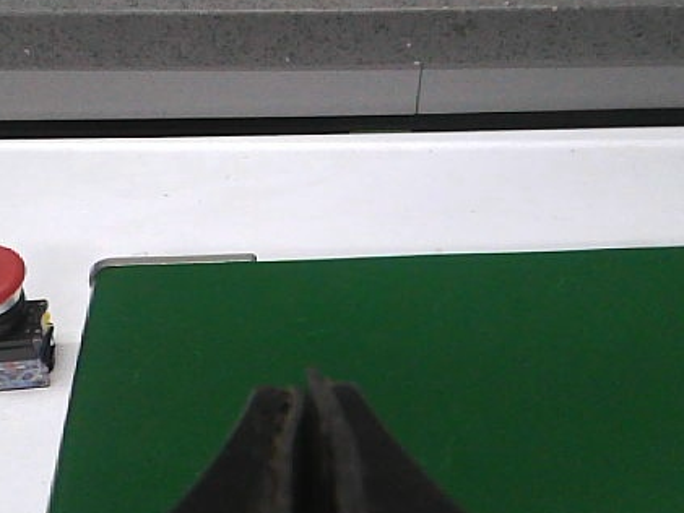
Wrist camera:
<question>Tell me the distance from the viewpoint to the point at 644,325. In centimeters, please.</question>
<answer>36.2 cm</answer>
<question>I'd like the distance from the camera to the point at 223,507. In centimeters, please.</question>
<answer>8.1 cm</answer>
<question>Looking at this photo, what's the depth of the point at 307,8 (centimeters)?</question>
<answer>49.5 cm</answer>
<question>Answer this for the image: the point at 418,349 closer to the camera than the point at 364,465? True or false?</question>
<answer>false</answer>
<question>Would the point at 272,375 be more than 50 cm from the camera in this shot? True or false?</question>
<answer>false</answer>
